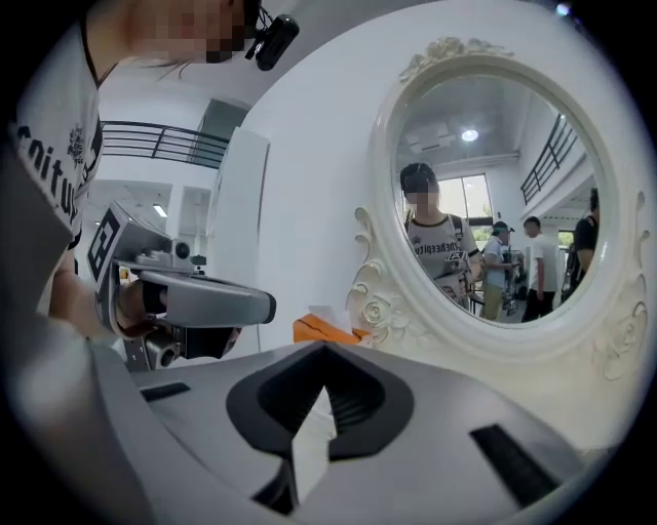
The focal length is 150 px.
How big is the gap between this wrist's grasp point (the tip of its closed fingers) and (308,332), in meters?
0.212

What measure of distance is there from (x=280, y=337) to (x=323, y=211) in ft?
1.965

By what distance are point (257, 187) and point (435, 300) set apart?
1.012 m

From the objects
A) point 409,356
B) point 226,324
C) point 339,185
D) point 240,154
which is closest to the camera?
point 226,324

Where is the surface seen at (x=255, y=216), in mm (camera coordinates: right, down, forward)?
(-431, -264, 843)

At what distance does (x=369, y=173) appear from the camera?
11.92 inches

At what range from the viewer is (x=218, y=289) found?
0.293 ft

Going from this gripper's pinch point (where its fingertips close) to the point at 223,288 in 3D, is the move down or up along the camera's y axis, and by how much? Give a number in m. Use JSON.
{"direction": "up", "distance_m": 0.035}

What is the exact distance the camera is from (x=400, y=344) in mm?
258

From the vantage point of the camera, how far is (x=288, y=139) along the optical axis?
0.674 m

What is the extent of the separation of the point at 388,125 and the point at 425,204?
0.196m

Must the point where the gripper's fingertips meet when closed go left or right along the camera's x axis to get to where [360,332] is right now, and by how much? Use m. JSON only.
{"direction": "right", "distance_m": 0.074}

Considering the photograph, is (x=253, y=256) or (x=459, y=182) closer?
(x=459, y=182)

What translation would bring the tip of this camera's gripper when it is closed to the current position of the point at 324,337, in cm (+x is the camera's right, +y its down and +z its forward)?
(0.0, 9.0, 16.7)

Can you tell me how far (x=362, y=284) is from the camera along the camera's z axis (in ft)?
1.082

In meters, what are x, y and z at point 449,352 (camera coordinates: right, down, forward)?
(0.196, 0.148, 0.193)

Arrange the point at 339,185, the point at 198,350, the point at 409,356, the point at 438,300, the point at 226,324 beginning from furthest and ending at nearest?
the point at 339,185, the point at 409,356, the point at 438,300, the point at 198,350, the point at 226,324

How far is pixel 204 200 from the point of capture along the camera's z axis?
276.0 centimetres

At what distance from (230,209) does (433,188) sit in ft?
2.996

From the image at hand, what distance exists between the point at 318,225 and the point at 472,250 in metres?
0.407

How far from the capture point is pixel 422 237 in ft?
0.852

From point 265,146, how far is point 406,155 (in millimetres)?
981

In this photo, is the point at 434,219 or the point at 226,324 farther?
the point at 434,219

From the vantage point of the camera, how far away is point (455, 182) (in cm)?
23.0

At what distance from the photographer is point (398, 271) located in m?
0.262

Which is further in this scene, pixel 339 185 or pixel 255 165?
pixel 255 165

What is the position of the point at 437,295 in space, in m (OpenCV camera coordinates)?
(0.179, 0.056, 0.220)
